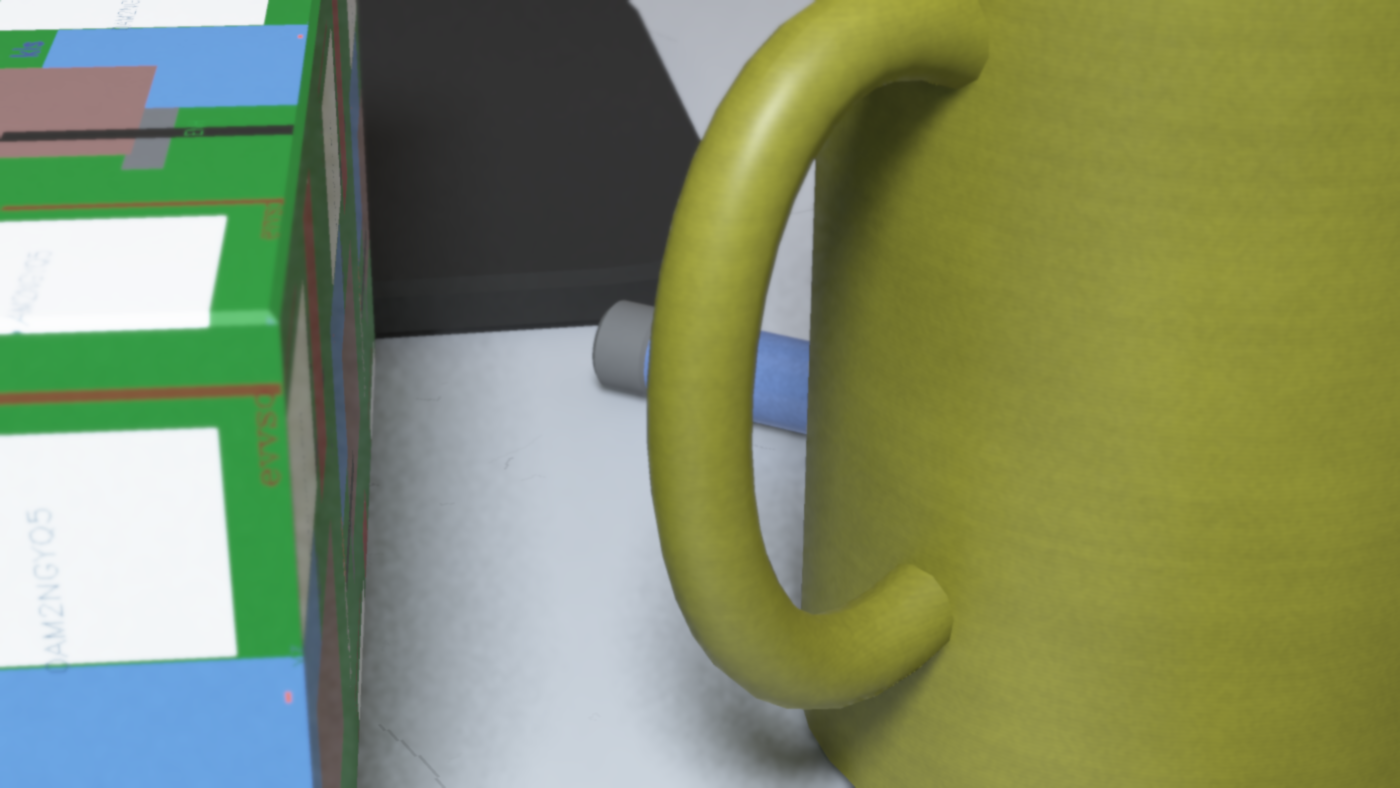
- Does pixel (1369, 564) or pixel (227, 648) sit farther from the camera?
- pixel (1369, 564)
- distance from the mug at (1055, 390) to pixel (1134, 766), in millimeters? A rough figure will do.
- approx. 43mm
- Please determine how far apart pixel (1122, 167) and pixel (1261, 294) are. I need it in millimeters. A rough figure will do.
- approx. 18mm
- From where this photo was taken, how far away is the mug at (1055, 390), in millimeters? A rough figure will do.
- approx. 242mm
